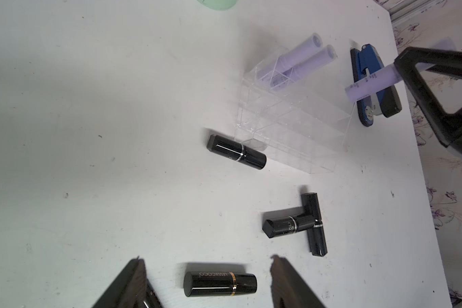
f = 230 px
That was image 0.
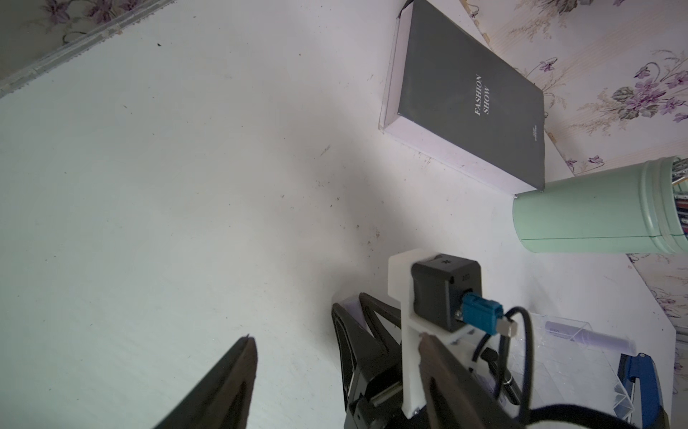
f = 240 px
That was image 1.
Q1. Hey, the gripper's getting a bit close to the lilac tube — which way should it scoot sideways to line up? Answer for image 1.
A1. right

